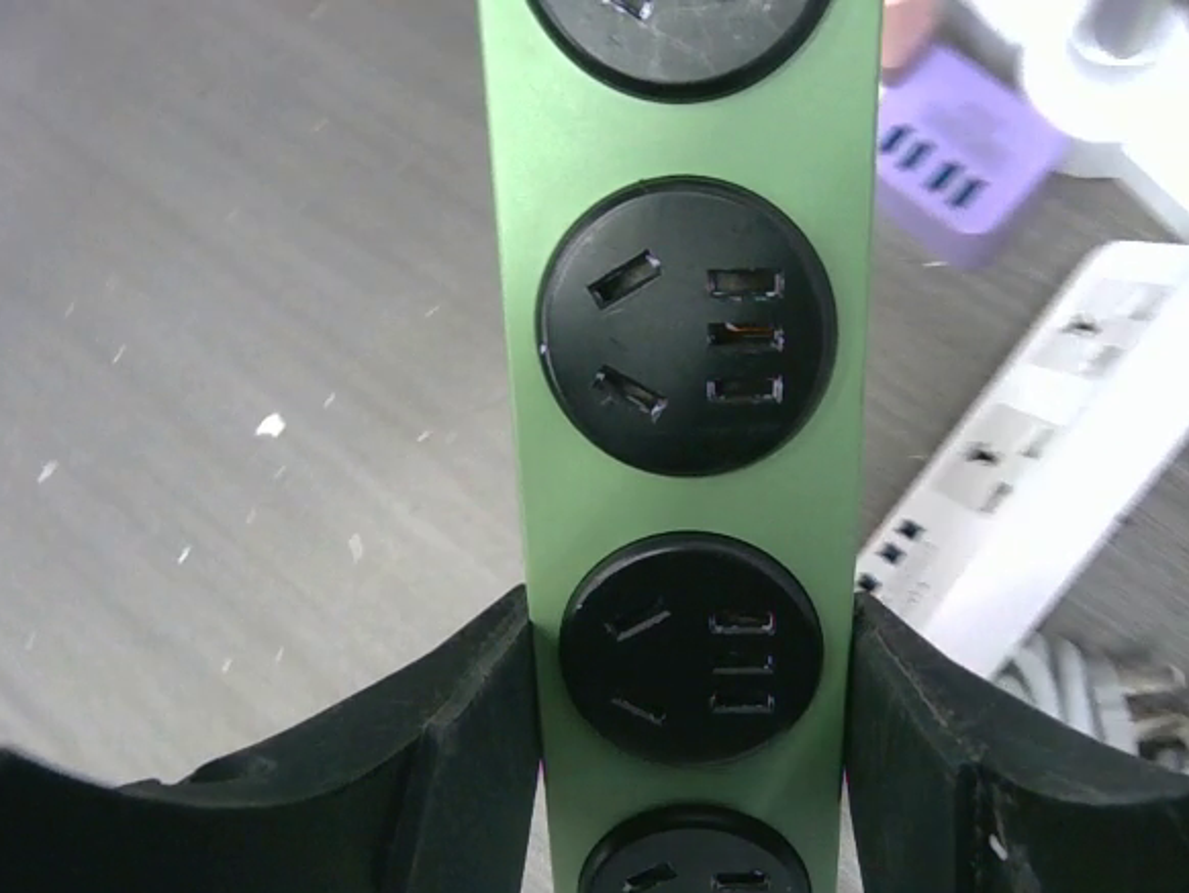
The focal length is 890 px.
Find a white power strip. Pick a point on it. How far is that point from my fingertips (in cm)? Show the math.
Where the fingertips would meet: at (690, 608), depth ≈ 14.9 cm
White power strip: at (1130, 356), depth ≈ 24.5 cm
Ahead = object depth - fingertip depth = 24.5 - 14.9 = 9.6 cm
Right of the fingertips ≈ 12.1 cm
Down from the fingertips ≈ -5.8 cm
Distance = √(ahead² + right² + down²) = √(9.6² + 12.1² + (-5.8)²) = 16.5 cm
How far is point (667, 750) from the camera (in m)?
0.124
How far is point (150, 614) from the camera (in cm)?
35.5
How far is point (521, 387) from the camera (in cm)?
11.2
